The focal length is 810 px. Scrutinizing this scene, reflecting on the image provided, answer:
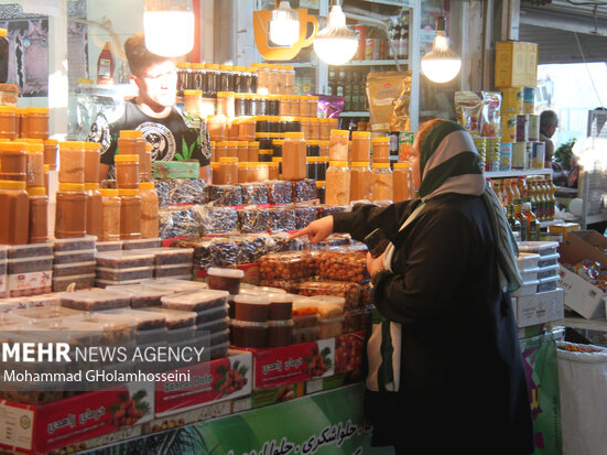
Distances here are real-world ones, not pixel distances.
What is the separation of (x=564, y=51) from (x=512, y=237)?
12282 millimetres

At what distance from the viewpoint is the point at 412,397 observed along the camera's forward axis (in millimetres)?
2809

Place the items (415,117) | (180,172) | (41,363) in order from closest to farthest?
(41,363) → (180,172) → (415,117)

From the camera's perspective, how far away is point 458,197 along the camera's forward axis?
9.16 ft

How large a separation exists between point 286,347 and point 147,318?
0.57 metres

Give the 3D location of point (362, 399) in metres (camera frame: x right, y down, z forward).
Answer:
(0.23, 0.65, 3.08)

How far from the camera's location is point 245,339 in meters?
2.64

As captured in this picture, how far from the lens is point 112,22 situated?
5.87 meters

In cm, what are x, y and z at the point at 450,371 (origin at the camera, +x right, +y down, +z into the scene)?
(50, 50, 277)

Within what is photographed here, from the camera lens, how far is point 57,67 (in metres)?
5.26

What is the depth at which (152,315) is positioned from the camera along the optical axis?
2352 mm

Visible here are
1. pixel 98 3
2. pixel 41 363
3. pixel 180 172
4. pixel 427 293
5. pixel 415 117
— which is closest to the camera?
pixel 41 363

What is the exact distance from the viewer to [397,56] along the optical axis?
8269mm

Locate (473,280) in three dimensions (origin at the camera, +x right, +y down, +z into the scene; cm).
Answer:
(59, 18, 278)

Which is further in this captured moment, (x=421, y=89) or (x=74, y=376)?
(x=421, y=89)

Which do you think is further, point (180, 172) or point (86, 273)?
point (180, 172)

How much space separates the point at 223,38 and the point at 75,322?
4.47m

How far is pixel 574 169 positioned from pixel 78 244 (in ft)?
32.8

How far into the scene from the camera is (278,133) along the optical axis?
4805 mm

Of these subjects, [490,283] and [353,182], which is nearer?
[490,283]

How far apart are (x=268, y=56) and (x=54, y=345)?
175 inches

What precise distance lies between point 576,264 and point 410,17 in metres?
3.25

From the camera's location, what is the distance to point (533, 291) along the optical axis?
396 centimetres
